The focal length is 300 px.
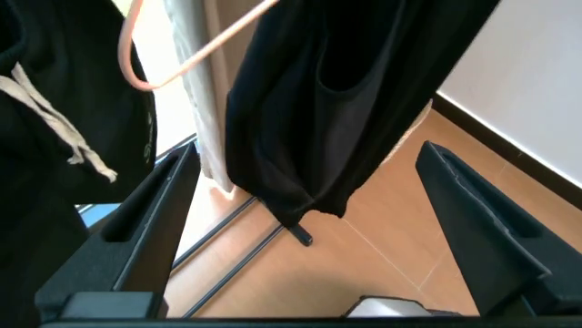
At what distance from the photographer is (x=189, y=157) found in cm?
15.1

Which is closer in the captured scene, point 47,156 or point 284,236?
point 47,156

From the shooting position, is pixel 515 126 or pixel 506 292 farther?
pixel 515 126

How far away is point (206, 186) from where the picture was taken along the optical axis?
48.54 inches

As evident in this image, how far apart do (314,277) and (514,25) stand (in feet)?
3.82

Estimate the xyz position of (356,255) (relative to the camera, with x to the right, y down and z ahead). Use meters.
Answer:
(0.256, 0.347, 1.118)

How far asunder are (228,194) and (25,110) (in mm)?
997

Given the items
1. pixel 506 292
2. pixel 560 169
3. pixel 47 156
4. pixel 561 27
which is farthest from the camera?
pixel 560 169

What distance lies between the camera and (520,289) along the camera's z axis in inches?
3.71

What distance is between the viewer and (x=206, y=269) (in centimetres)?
105.9

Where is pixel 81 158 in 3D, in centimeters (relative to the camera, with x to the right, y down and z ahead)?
(-21.8, -0.6, 30.8)

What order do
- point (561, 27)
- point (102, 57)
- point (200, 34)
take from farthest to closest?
point (561, 27)
point (200, 34)
point (102, 57)

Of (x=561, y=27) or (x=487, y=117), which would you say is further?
(x=487, y=117)

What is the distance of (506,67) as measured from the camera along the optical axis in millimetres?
1154

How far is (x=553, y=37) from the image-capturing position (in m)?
1.00

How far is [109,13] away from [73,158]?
22.4cm

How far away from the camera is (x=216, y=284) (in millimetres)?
1025

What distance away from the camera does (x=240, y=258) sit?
1087mm

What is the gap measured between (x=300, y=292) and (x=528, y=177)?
115.0 cm

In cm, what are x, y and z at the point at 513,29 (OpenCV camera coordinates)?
(82.1, -49.0, 106.7)

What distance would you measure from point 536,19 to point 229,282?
1402 millimetres

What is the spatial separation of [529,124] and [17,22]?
1558 millimetres

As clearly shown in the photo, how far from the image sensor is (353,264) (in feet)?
3.61
